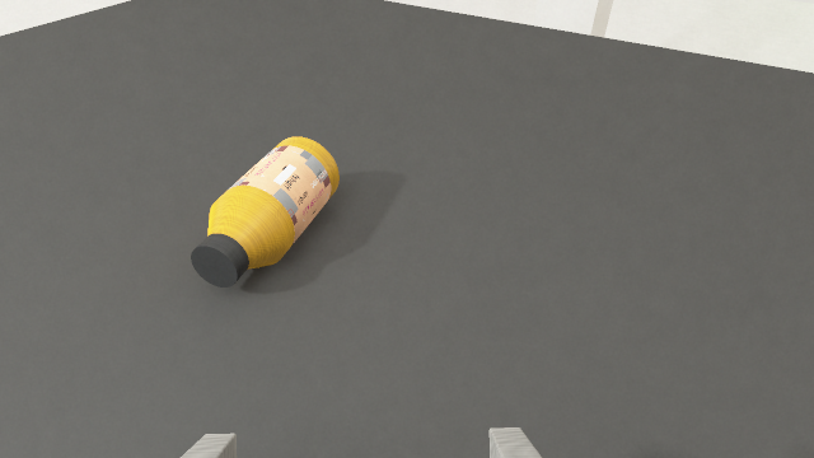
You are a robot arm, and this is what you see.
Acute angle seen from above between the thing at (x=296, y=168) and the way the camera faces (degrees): 16
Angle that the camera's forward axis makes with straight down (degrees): 54
